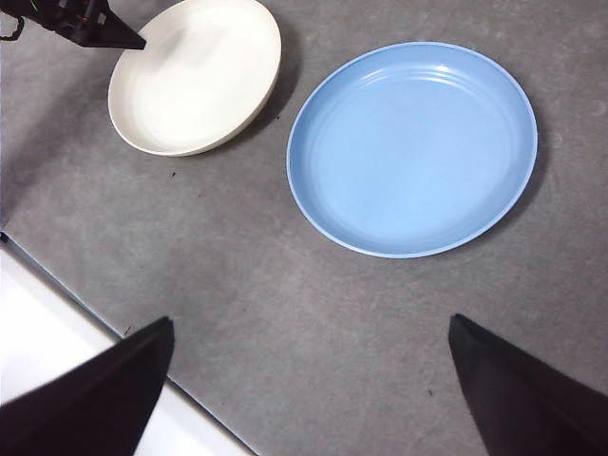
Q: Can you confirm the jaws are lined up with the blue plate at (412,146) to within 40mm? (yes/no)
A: No.
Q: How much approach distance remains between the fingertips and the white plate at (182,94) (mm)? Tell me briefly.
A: Looks like 385mm.
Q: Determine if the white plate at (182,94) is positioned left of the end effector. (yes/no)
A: Yes.
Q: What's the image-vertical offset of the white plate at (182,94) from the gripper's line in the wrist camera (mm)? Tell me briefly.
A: Target offset 37mm up.
